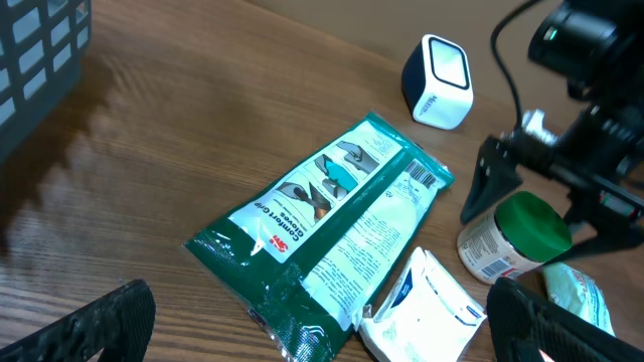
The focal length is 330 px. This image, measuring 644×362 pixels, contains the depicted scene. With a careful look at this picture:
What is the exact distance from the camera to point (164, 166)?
11.33 inches

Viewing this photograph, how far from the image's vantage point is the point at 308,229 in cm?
28.7

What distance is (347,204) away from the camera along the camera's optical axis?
0.324m

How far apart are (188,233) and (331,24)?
46.6 centimetres

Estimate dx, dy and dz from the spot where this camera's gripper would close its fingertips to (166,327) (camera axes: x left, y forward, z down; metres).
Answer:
(0.102, 0.118, 0.062)

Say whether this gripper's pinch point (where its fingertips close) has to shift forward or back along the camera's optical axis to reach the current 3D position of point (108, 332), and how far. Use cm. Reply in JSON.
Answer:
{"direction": "back", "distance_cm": 2.0}

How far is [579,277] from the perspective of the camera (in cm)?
34.7

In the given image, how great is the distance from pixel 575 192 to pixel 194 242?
318 millimetres

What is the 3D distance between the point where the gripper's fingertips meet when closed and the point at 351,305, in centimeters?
17.9

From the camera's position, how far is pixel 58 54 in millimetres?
246

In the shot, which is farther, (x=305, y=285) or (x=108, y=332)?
(x=305, y=285)

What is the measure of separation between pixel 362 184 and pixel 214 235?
0.533 feet

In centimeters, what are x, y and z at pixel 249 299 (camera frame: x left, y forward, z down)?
(5.4, 23.9, 8.6)

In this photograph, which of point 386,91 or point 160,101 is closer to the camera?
point 160,101

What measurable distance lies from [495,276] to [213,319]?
0.888ft

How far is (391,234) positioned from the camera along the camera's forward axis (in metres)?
0.322

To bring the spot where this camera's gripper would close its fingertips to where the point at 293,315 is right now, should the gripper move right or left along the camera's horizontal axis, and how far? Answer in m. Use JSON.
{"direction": "left", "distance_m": 0.021}

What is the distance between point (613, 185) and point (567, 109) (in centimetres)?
54.6

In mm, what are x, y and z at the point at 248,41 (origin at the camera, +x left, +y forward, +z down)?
(107, 466, -201)

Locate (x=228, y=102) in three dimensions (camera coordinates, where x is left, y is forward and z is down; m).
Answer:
(0.107, 0.372, -0.091)

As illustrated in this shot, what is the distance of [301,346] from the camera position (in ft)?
0.763

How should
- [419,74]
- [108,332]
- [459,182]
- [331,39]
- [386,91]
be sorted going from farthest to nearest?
[331,39], [386,91], [419,74], [459,182], [108,332]

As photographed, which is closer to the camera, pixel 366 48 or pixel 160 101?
pixel 160 101

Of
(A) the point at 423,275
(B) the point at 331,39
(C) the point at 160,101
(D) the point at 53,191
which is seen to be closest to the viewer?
(D) the point at 53,191

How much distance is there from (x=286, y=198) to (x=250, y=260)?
68 mm

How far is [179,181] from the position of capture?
0.285 meters

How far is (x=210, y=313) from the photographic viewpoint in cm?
22.8
